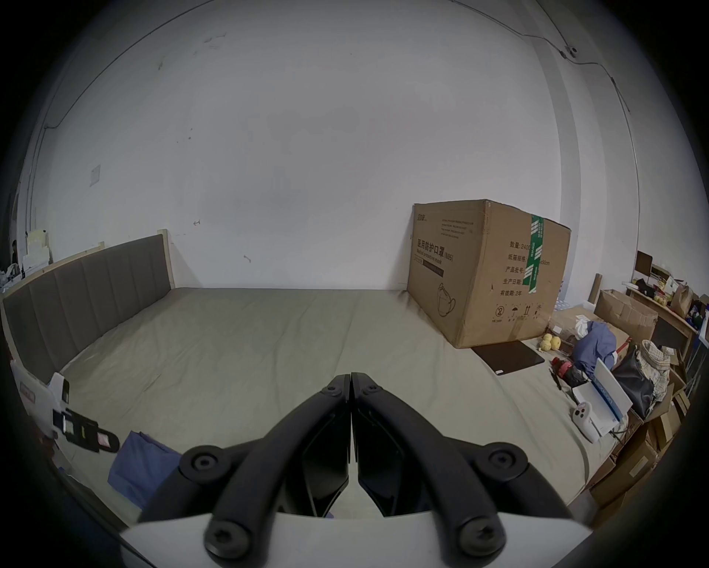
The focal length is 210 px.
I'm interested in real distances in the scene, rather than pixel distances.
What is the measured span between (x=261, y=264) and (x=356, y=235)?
553 mm

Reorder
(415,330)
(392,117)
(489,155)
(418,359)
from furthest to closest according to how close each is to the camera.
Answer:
1. (489,155)
2. (392,117)
3. (415,330)
4. (418,359)

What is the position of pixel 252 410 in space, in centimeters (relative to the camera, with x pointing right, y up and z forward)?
(-22.7, -28.0, 37.9)

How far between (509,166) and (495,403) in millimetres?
1439

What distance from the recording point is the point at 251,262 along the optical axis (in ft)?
3.585

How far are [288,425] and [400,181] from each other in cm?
117.5

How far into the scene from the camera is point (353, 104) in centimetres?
86.2

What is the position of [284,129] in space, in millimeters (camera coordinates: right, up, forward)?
(-370, 822, 876)

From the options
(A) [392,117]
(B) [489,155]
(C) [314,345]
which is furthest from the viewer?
(B) [489,155]

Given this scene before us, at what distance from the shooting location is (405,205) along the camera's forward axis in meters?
1.077

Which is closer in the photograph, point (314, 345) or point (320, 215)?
point (314, 345)

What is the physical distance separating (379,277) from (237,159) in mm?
1050

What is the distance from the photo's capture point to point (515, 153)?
0.985 metres

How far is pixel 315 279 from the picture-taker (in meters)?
1.161

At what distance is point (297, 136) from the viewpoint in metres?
0.899

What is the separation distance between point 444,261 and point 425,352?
0.364 meters

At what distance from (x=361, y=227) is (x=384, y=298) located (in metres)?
0.394

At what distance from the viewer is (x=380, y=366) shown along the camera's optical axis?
567mm

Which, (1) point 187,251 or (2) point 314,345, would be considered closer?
(2) point 314,345

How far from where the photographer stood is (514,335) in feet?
2.186

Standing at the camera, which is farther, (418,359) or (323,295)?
(323,295)

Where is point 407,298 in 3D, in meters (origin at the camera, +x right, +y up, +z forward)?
(0.274, -0.075, 1.075)

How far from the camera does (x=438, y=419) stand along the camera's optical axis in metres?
0.384
